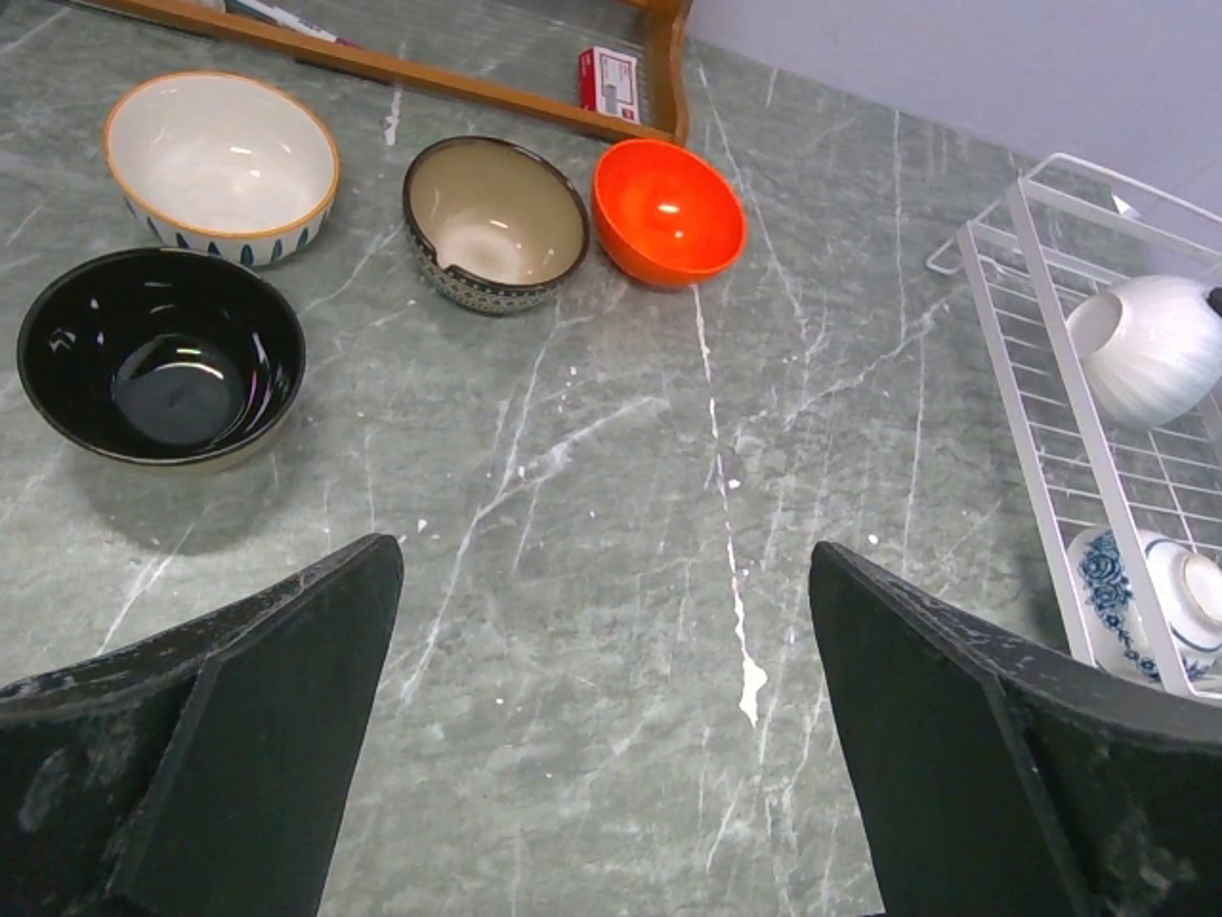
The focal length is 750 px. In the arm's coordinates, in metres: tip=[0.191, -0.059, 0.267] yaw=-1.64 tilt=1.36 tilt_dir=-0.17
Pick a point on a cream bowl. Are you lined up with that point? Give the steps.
Cream bowl: at (222, 163)
Where the gripper would land, going straight down: (405, 722)
Gap right in the picture ≈ -0.146 m
Gap up in the picture ≈ 0.296 m
Picture right, in the arm's axes = (cos(yaw), sin(yaw)) = (cos(-1.64), sin(-1.64)) = (-0.069, -0.998)
Picture up, in the arm's axes = (-sin(yaw), cos(yaw)) = (0.998, -0.069)
Move = gap right × picture right + gap up × picture up = -0.146 × (-0.069, -0.998) + 0.296 × (0.998, -0.069) = (0.305, 0.125) m
New position = tip + move = (0.191, -0.059) + (0.305, 0.125) = (0.496, 0.066) m
Length of the move = √(0.305² + 0.125²) = 0.330 m
Lined up (within 0.02 m)? 0.330 ≥ 0.02, so no
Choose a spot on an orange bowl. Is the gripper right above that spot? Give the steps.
Orange bowl: at (669, 214)
Where the gripper would land, going straight down: (405, 722)
Gap right in the picture ≈ 0.138 m
Gap up in the picture ≈ 0.354 m
Picture right, in the arm's axes = (cos(yaw), sin(yaw)) = (cos(-1.64), sin(-1.64)) = (-0.069, -0.998)
Picture up, in the arm's axes = (-sin(yaw), cos(yaw)) = (0.998, -0.069)
Move = gap right × picture right + gap up × picture up = 0.138 × (-0.069, -0.998) + 0.354 × (0.998, -0.069) = (0.344, -0.162) m
New position = tip + move = (0.191, -0.059) + (0.344, -0.162) = (0.535, -0.221) m
Length of the move = √(0.344² + (-0.162)²) = 0.380 m
Lined up (within 0.02 m)? 0.380 ≥ 0.02, so no
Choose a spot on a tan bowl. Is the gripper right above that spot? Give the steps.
Tan bowl: at (499, 224)
Where the gripper would land, going straight down: (405, 722)
Gap right in the picture ≈ 0.017 m
Gap up in the picture ≈ 0.305 m
Picture right, in the arm's axes = (cos(yaw), sin(yaw)) = (cos(-1.64), sin(-1.64)) = (-0.069, -0.998)
Picture up, in the arm's axes = (-sin(yaw), cos(yaw)) = (0.998, -0.069)
Move = gap right × picture right + gap up × picture up = 0.017 × (-0.069, -0.998) + 0.305 × (0.998, -0.069) = (0.303, -0.038) m
New position = tip + move = (0.191, -0.059) + (0.303, -0.038) = (0.494, -0.097) m
Length of the move = √(0.303² + (-0.038)²) = 0.305 m
Lined up (within 0.02 m)? 0.305 ≥ 0.02, so no
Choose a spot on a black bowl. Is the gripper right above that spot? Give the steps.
Black bowl: at (159, 354)
Where the gripper would land, going straight down: (405, 722)
Gap right in the picture ≈ -0.145 m
Gap up in the picture ≈ 0.161 m
Picture right, in the arm's axes = (cos(yaw), sin(yaw)) = (cos(-1.64), sin(-1.64)) = (-0.069, -0.998)
Picture up, in the arm's axes = (-sin(yaw), cos(yaw)) = (0.998, -0.069)
Move = gap right × picture right + gap up × picture up = -0.145 × (-0.069, -0.998) + 0.161 × (0.998, -0.069) = (0.171, 0.134) m
New position = tip + move = (0.191, -0.059) + (0.171, 0.134) = (0.362, 0.075) m
Length of the move = √(0.171² + 0.134²) = 0.217 m
Lined up (within 0.02 m)? 0.217 ≥ 0.02, so no
